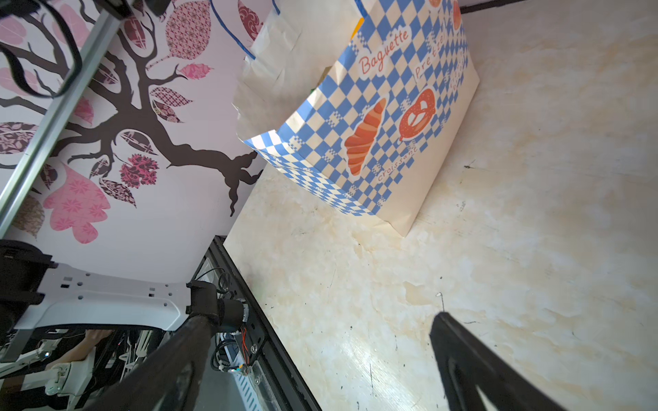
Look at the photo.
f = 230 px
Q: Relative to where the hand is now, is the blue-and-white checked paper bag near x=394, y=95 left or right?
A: right
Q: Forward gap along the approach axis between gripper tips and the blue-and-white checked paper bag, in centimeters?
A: 16.3cm
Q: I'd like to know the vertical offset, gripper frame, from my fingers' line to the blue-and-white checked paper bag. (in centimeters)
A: 6.9cm up
